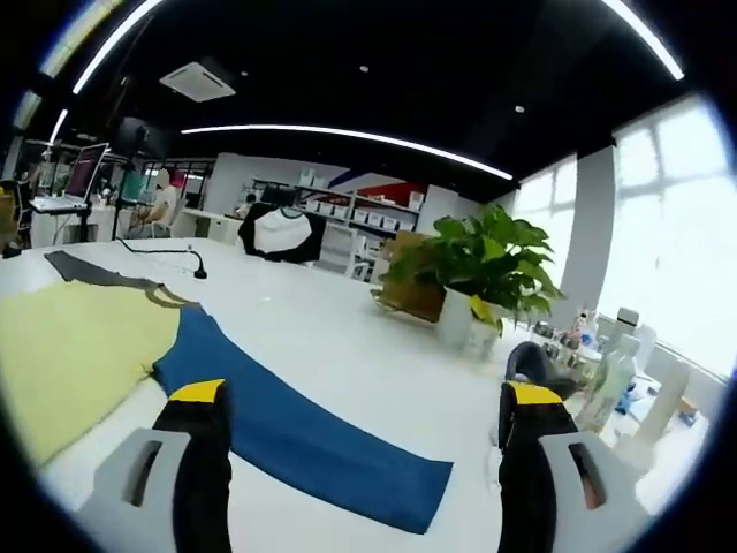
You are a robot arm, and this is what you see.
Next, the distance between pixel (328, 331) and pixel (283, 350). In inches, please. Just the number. 5.1
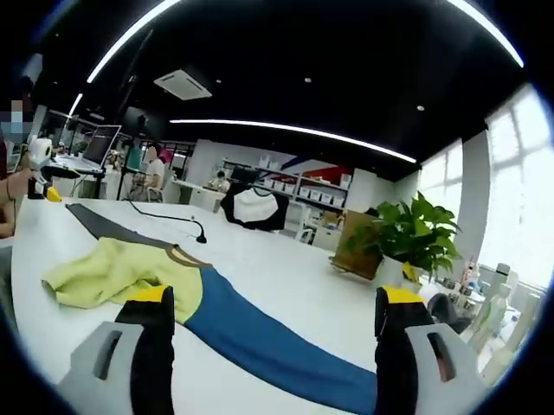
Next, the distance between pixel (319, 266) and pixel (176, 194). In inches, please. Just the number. 167.2
